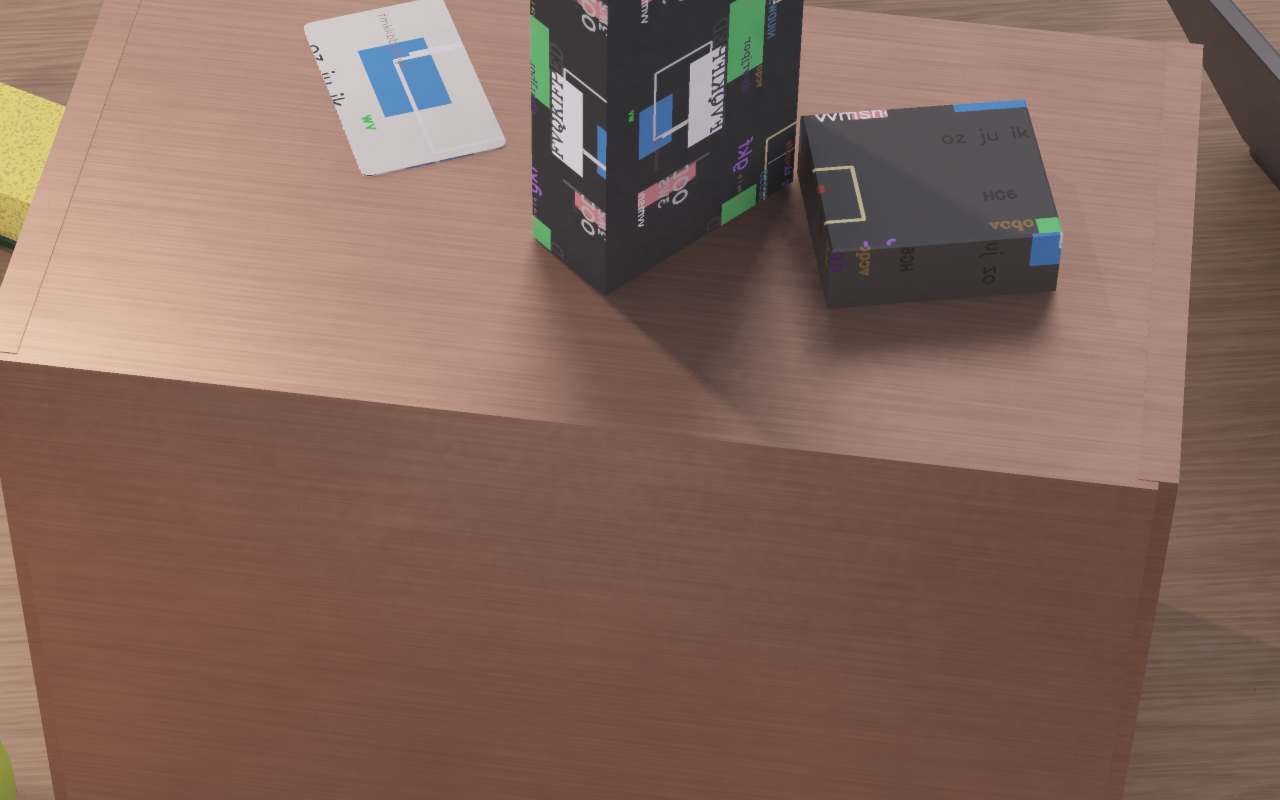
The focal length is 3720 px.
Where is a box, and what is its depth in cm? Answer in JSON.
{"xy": [928, 204], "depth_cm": 128.4}
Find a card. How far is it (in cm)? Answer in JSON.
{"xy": [403, 87], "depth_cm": 136.3}
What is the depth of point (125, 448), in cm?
129.3
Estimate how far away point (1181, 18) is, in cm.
169.5
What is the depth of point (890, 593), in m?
1.293
